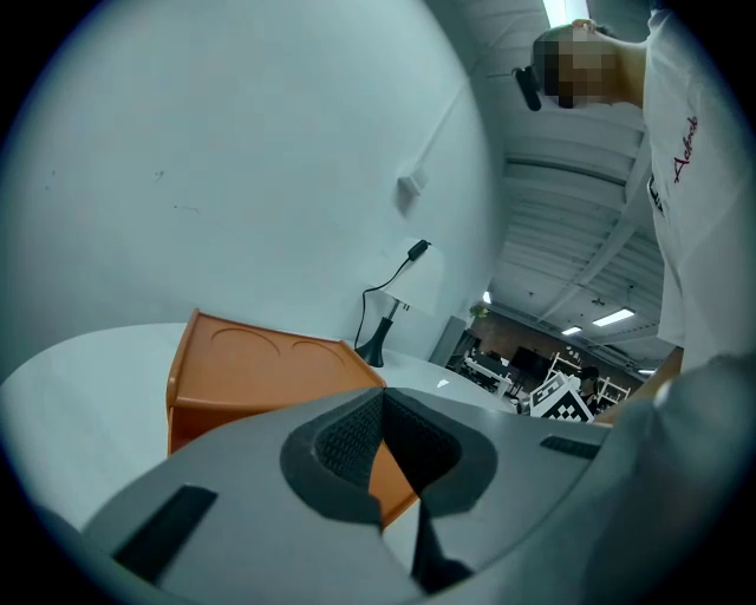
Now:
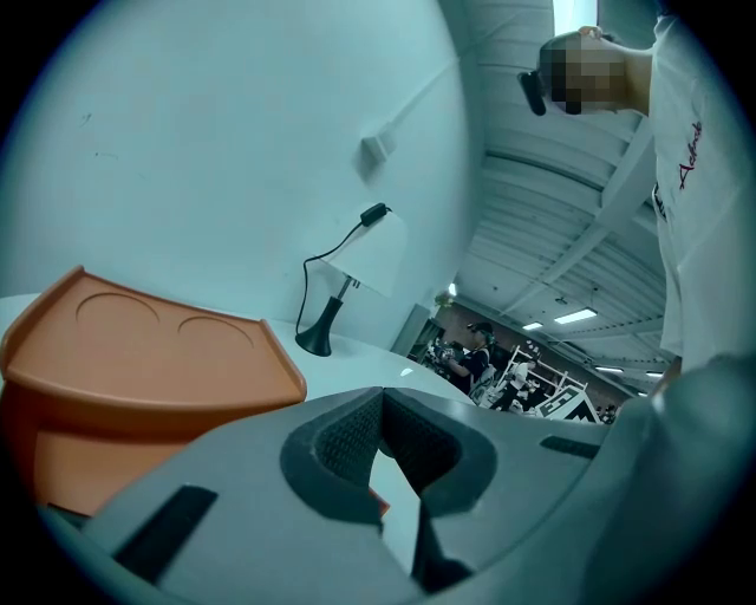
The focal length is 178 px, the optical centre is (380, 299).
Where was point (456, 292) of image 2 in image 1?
[491, 300]
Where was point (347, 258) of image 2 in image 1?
[398, 287]
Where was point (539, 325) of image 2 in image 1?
[578, 329]
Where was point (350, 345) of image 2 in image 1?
[396, 358]
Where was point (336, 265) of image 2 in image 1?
[388, 292]
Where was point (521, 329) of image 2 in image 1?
[560, 334]
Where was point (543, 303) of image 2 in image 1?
[580, 305]
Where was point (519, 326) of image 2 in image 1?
[557, 332]
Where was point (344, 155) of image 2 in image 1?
[385, 196]
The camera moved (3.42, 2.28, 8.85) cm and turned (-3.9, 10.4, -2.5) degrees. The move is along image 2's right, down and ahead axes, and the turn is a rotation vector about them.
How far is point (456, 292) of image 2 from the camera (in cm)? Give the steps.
Match in image 1: (491, 300)
Lens distortion: too large to triangulate
Depth by eye ≈ 527.7 cm
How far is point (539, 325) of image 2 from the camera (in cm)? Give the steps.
Match in image 1: (578, 329)
Lens distortion: too large to triangulate
Depth by eye ≈ 378.4 cm
